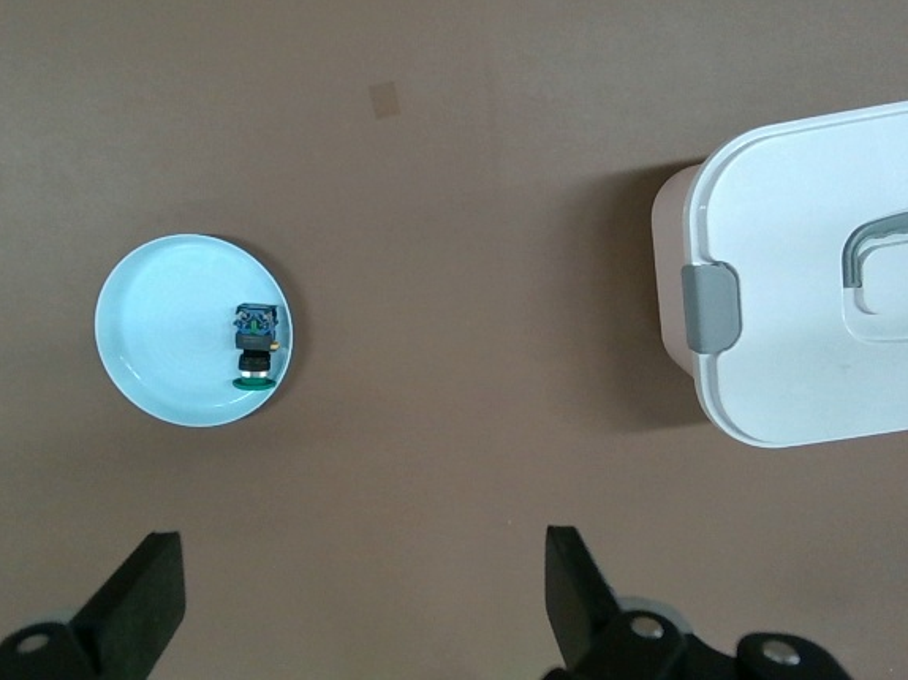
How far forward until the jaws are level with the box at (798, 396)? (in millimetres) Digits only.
282

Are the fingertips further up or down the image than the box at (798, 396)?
down

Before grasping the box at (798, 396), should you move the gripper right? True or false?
true

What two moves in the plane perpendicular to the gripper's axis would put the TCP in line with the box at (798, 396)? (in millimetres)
right by 297, down by 28

